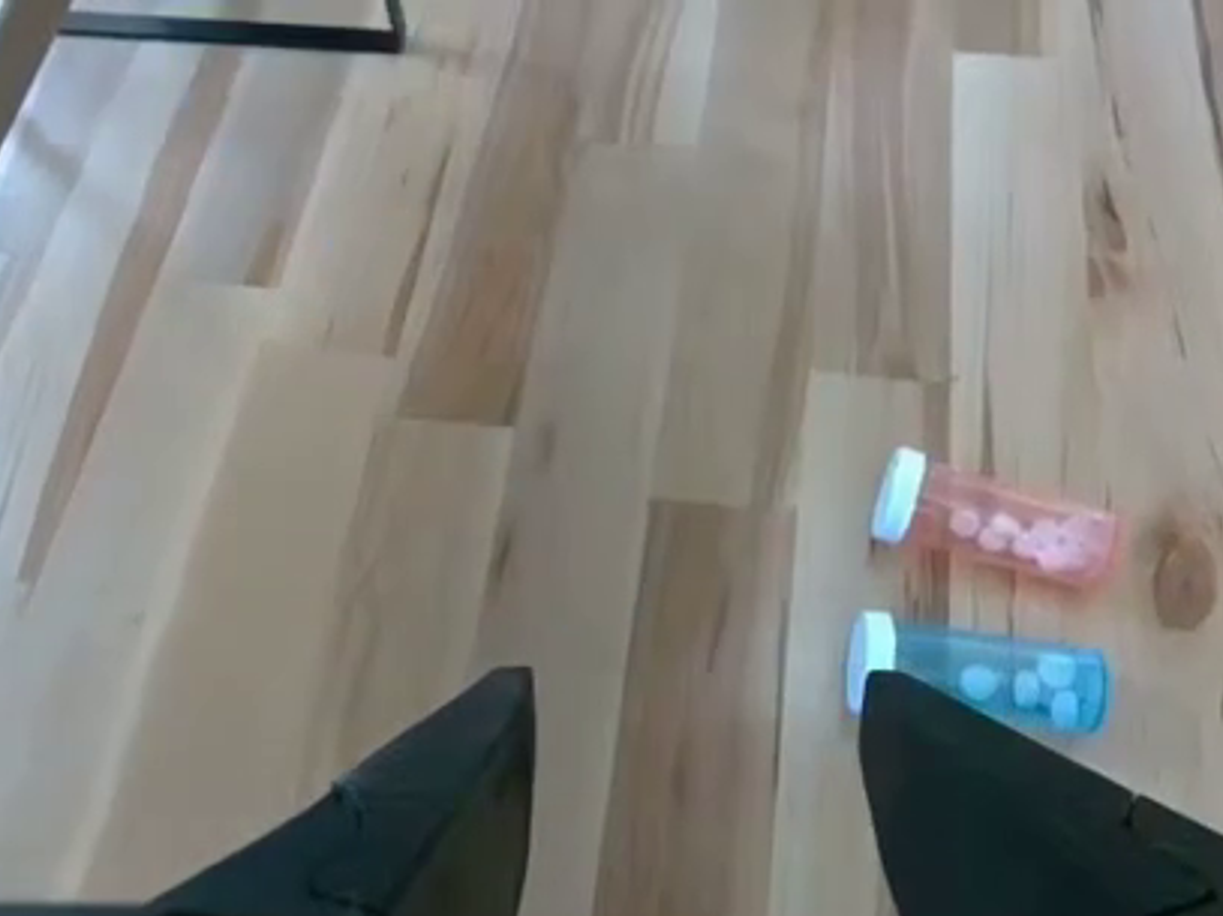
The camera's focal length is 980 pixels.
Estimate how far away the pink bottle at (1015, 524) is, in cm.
26.9
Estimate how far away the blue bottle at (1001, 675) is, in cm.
24.8
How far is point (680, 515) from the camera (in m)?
0.29
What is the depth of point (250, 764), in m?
0.26
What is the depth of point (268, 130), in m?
0.35
